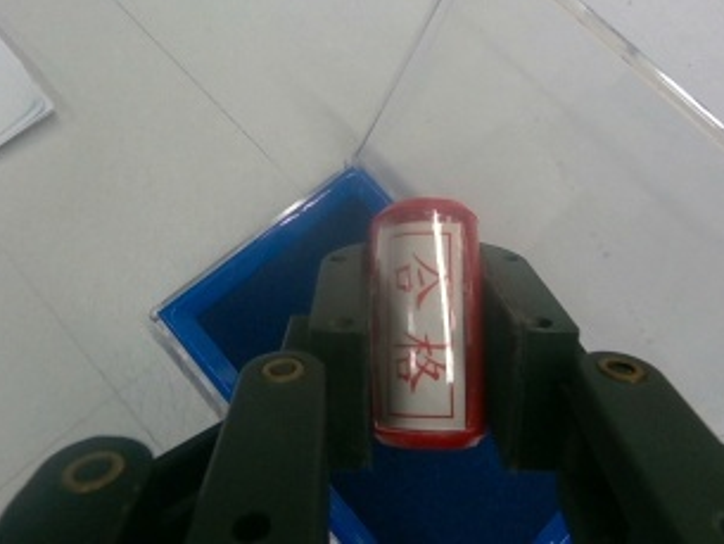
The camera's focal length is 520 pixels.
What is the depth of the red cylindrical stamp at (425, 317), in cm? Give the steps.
True size ~ 4.3 cm
Edge pixels: (422, 198), (429, 447)
Size in the image = sqrt((429 - 422)**2 + (447 - 198)**2) = 249 px
Distance = focal length * true size / size in the image = 520 * 4.3 / 249 = 9.0 cm
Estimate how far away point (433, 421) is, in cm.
8.4
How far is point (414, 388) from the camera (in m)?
0.09
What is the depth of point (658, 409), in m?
0.06
